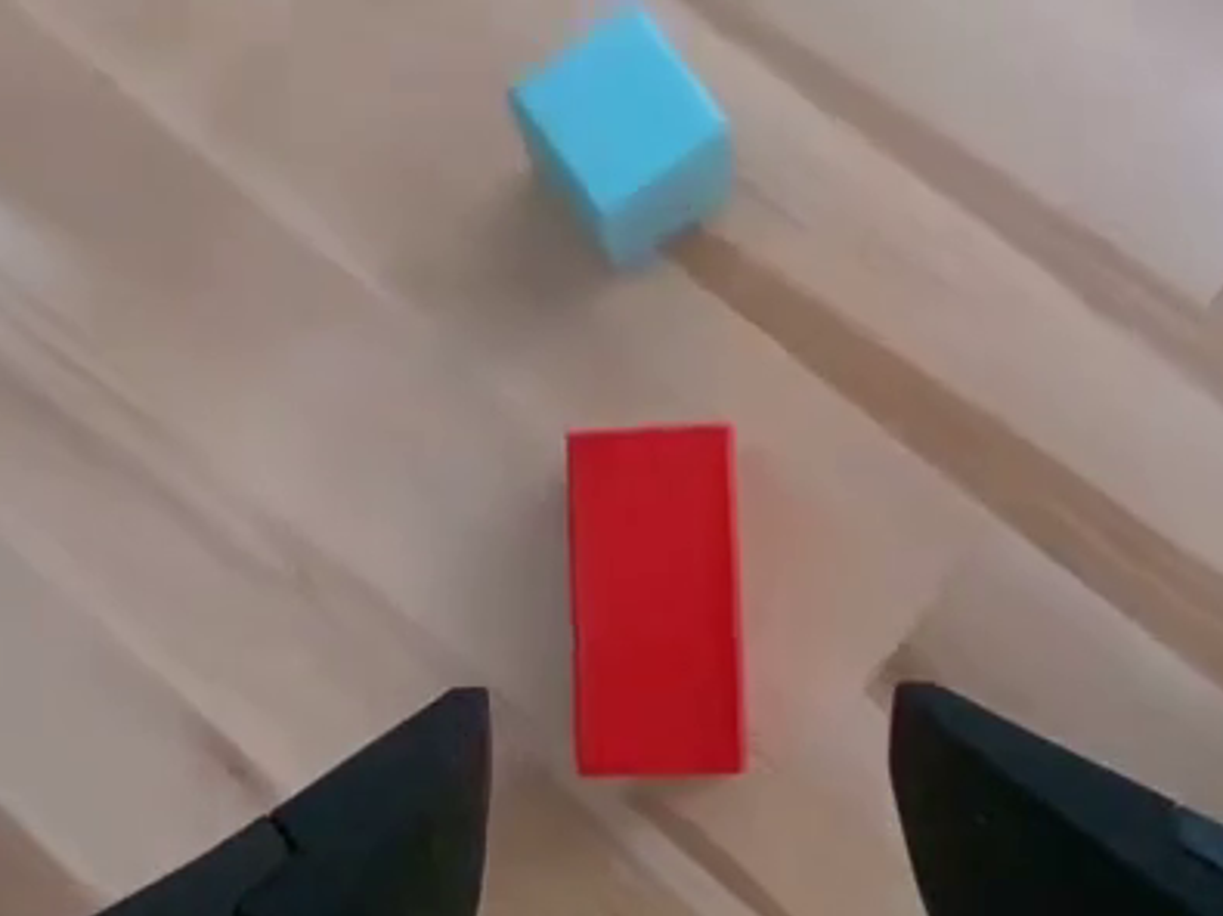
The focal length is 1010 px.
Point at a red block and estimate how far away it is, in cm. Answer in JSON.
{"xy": [654, 598], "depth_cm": 17.3}
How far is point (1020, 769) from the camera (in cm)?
8.2
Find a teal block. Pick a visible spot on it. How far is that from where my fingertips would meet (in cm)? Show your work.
Where the fingertips would meet: pixel (706, 725), depth: about 10.9 cm
Teal block: pixel (620, 134), depth: about 17.9 cm
Forward = object depth - fingertip depth = 17.9 - 10.9 = 7.0 cm
Right of the fingertips: about -0.9 cm
Down from the fingertips: about -9.4 cm
Straight-line distance = sqrt(forward^2 + right^2 + down^2) = sqrt(7.0^2 + (-0.9)^2 + (-9.4)^2) = 11.8 cm
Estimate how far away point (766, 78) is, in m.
0.211
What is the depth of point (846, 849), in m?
0.198
